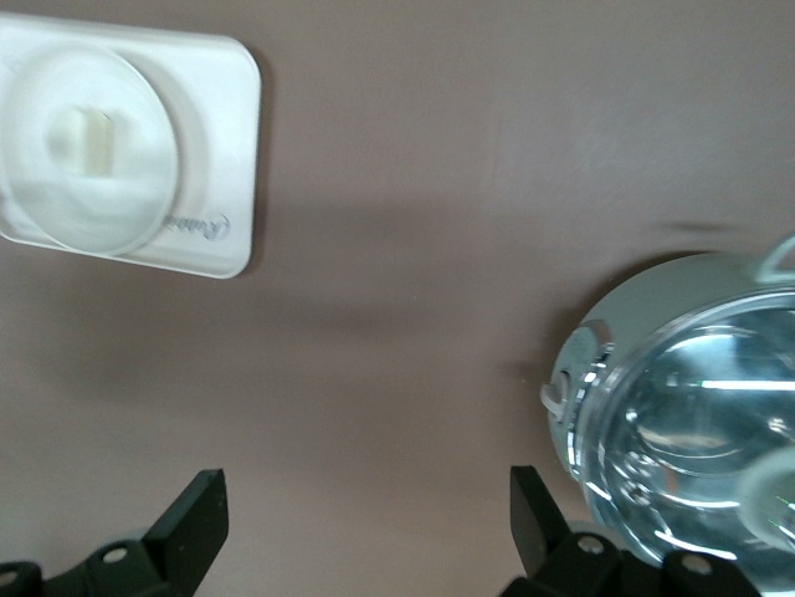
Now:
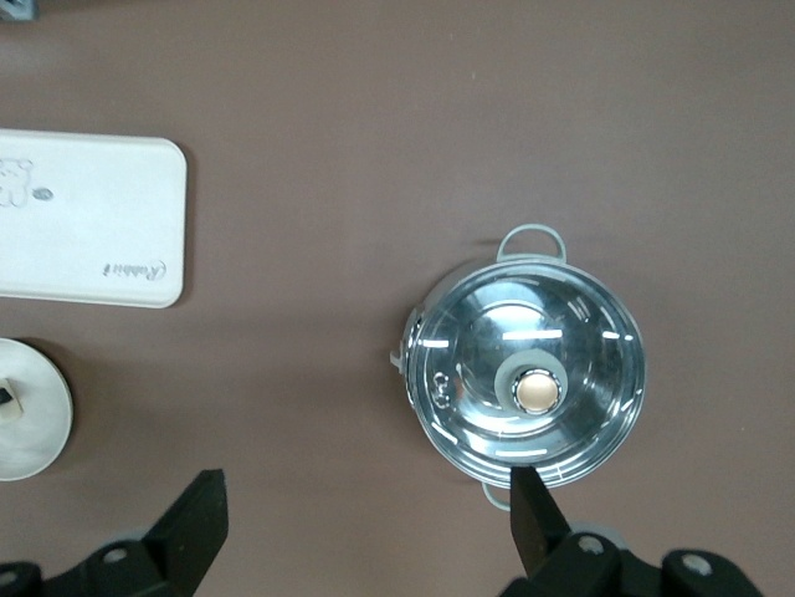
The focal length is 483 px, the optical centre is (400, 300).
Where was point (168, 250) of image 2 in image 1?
[233, 201]
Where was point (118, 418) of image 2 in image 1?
[170, 404]
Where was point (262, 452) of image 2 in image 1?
[342, 467]
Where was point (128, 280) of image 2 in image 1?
[181, 237]
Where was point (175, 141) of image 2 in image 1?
[246, 42]
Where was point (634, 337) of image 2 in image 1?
out of view
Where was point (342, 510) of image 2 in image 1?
[435, 548]
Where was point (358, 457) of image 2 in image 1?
[464, 491]
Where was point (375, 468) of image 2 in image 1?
[485, 507]
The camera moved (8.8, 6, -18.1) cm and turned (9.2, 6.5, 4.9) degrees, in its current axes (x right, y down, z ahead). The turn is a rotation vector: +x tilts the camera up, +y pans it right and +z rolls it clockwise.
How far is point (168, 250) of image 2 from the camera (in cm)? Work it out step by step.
Same point in image 1: (233, 201)
Lens distortion: small
With the camera's turn undone = (233, 201) rotated by (-9.2, -6.5, -4.9) degrees = (168, 294)
Shift in y = 294 - 250 = 44 px
Pixels from centre = 294 - 300 = -6 px
Depth = (focal length * move down - pixels from centre * move ahead) / shift = (483 * 6 - (-6) * (-18.1)) / 44 = (2898 - 108.6) / 44 = 2789.4 / 44 = 63.4 cm
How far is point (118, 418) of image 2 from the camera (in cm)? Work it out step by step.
Same point in image 1: (170, 404)
Lens distortion: small
With the camera's turn undone = (170, 404) rotated by (-9.2, -6.5, -4.9) degrees = (98, 523)
Shift in y = 523 - 418 = 105 px
Pixels from centre = 523 - 300 = 223 px
Depth = (focal length * move down - pixels from centre * move ahead) / shift = (483 * 6 - 223 * (-18.1)) / 105 = (2898 - (-4036.3)) / 105 = 6934.3 / 105 = 66.0 cm
